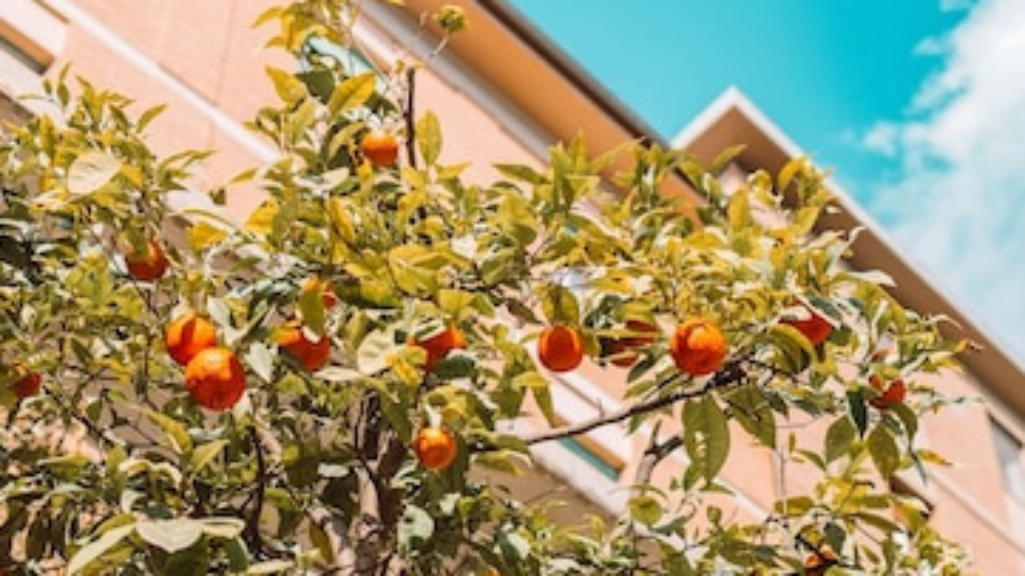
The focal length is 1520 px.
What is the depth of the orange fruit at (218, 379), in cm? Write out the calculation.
Endpoints: (216, 345), (216, 412)
True size ≈ 12.2 cm
Apparent size = 412 − 345 = 67 px
Distance from the camera = focal length × true size ÷ apparent size = 1520 × 12.2 ÷ 67 = 276.8 cm
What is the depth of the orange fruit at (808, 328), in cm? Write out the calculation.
Endpoints: (789, 312), (825, 343)
True size ≈ 9.7 cm
Apparent size = √((825 − 789)² + (343 − 312)²) = 48 px
Distance from the camera = focal length × true size ÷ apparent size = 1520 × 9.7 ÷ 48 = 307.2 cm
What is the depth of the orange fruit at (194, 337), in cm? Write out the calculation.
Endpoints: (167, 353), (211, 322)
True size ≈ 10.3 cm
Apparent size = √((211 − 167)² + (353 − 322)²) = 54 px
Distance from the camera = focal length × true size ÷ apparent size = 1520 × 10.3 ÷ 54 = 289.9 cm
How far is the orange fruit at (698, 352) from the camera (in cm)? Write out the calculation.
Endpoints: (669, 348), (727, 348)
True size ≈ 11.2 cm
Apparent size = 727 − 669 = 58 px
Distance from the camera = focal length × true size ÷ apparent size = 1520 × 11.2 ÷ 58 = 293.5 cm
